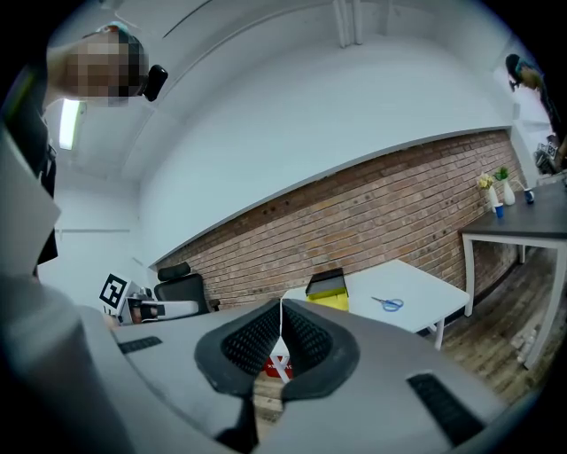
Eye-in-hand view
Which object, the point at 199,243 or the box at 325,286, has more distance to the camera?
Answer:
point at 199,243
Please report the distance between the lens and the point at 215,135. Give it in m. A rough figure will do. Just the number.
Answer:
1.03
